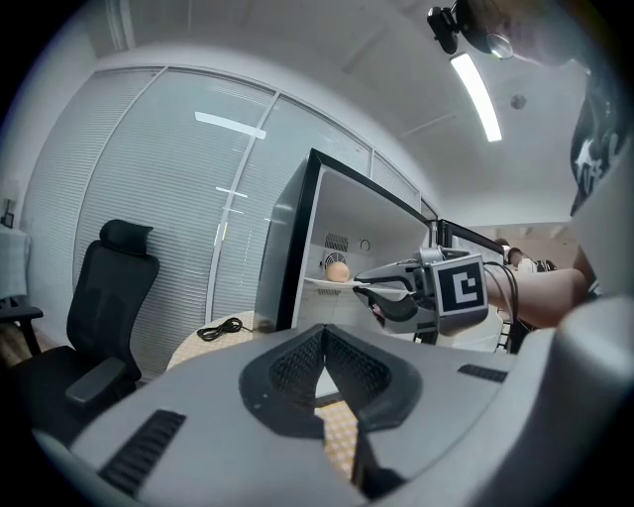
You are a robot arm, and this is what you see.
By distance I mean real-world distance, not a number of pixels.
Can you estimate how far point column 428, row 324 is from point column 272, row 152? -> ~122 cm
How far is point column 191, row 299 away from point column 196, row 282? -> ~11 cm
Which one is closer to the lens, point column 272, row 152 or point column 428, row 324, in this image? -> Point column 428, row 324
What margin of depth does point column 191, row 299 have over point column 331, row 164? -> ~47 cm
Which of point column 295, row 384 or point column 196, row 282 is the shorter distance from the camera? -> Point column 295, row 384
Camera-to-point column 322, row 264 range? -> ~46 cm
